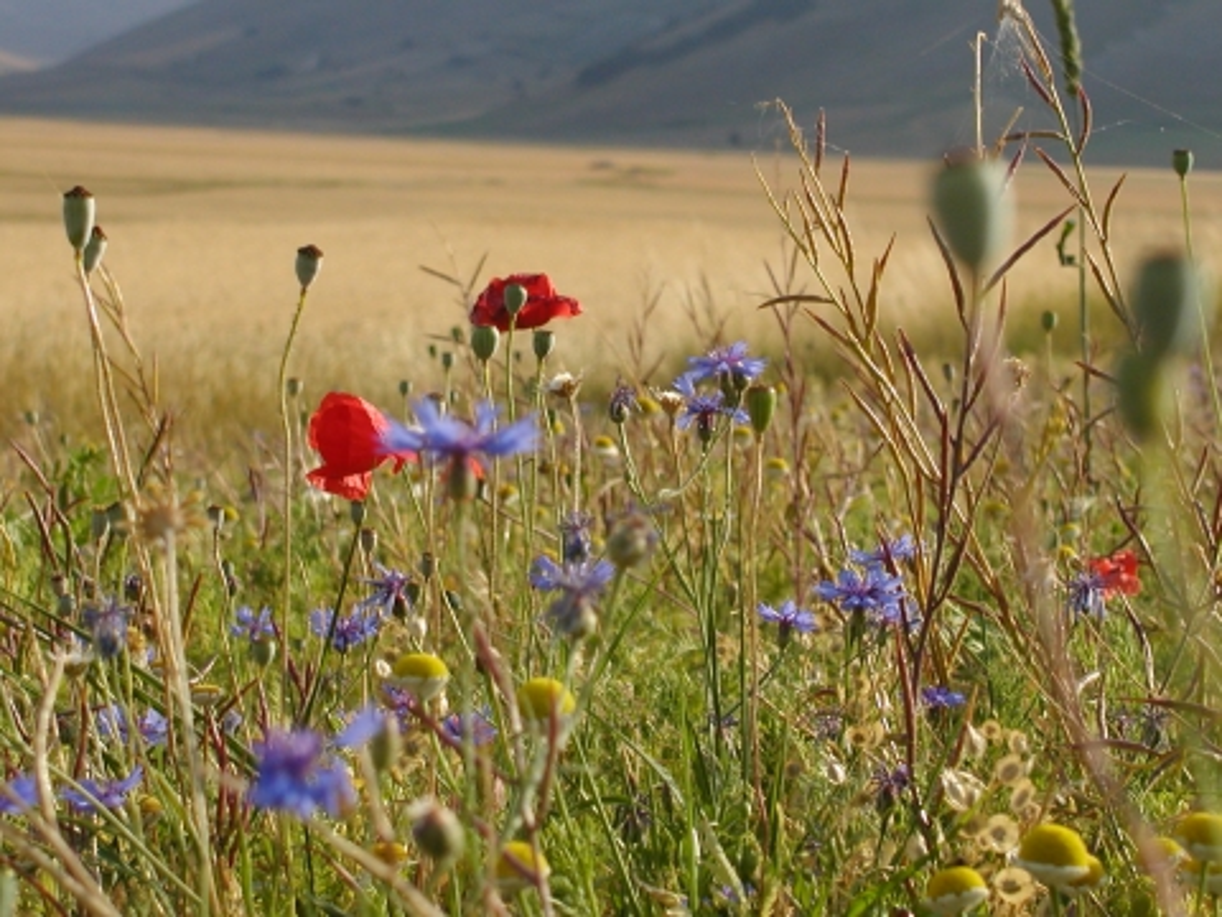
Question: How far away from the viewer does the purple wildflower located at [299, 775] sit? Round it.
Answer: 26 in

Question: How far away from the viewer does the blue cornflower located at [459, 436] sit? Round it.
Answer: 29 in

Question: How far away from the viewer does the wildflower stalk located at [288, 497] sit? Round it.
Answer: 40 in

